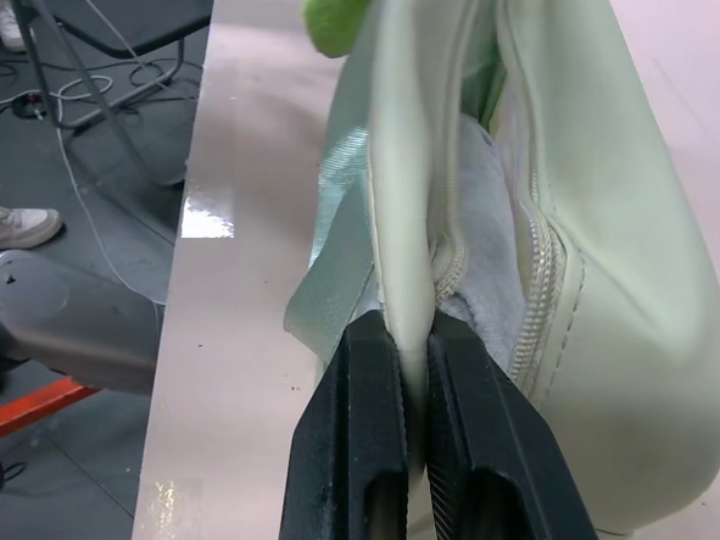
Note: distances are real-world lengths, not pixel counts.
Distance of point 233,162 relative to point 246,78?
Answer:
9.4 cm
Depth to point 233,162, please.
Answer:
31.0 cm
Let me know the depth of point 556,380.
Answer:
9.9 cm
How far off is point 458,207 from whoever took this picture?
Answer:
12.0 cm
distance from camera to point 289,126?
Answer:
33.9 cm
